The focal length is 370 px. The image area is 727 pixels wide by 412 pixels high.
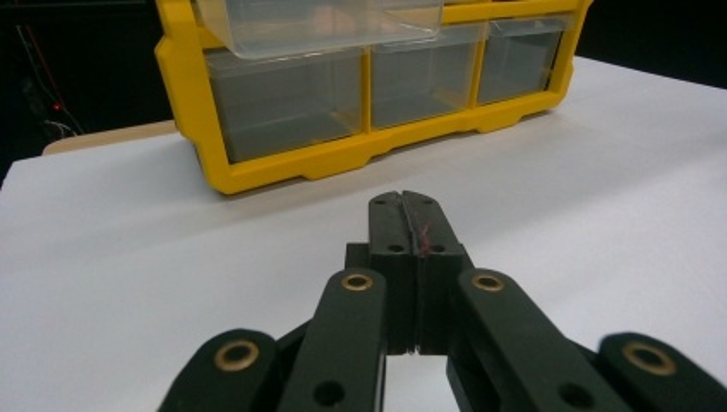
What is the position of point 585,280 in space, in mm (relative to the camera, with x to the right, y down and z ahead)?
(128, 43, 214)

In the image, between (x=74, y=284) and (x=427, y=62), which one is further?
(x=427, y=62)

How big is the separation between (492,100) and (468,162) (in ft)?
0.322

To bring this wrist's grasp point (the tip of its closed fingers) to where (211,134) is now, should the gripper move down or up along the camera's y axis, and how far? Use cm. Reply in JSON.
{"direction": "up", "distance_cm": 5.6}

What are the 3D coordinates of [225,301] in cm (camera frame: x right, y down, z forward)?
(-7.6, 5.2, 20.3)

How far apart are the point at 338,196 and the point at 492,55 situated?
21.2 centimetres

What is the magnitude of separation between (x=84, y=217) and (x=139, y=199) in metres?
0.037

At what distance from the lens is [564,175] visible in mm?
316

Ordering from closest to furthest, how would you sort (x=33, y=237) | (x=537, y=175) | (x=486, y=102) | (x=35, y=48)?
(x=33, y=237)
(x=537, y=175)
(x=486, y=102)
(x=35, y=48)

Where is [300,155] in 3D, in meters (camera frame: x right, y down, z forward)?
(-0.050, -0.041, 0.297)

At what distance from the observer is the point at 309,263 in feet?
0.748

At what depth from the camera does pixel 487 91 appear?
0.381m

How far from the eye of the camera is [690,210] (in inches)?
10.72

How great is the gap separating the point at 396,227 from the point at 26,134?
1.742m

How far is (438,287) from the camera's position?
84 mm

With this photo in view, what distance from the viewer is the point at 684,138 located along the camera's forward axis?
38.1 centimetres

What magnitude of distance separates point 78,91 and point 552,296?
1.981 metres

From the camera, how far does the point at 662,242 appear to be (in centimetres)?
24.2

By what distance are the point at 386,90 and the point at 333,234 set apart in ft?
0.463

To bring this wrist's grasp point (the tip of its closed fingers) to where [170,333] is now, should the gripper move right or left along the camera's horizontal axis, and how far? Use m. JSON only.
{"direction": "left", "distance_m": 0.106}

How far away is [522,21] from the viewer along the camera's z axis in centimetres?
34.5

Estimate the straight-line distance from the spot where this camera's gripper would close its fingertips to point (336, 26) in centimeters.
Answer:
12.0

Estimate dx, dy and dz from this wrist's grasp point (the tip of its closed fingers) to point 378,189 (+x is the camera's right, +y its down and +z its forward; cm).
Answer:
(0.2, -2.1, 18.5)

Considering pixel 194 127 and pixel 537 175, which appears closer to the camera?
pixel 194 127

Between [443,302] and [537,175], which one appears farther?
[537,175]

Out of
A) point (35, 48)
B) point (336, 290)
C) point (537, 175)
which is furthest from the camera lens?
point (35, 48)

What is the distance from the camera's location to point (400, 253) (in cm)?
8.5
